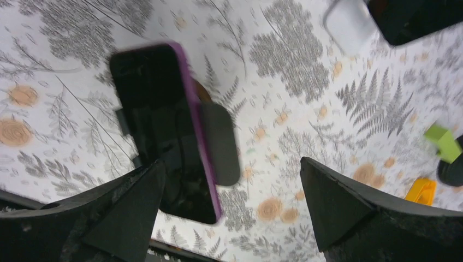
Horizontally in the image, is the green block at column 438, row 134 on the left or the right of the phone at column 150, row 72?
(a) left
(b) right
(b) right
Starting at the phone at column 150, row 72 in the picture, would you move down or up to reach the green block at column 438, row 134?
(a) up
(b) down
(b) down
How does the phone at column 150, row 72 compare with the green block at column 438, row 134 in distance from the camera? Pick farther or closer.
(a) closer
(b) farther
(a) closer
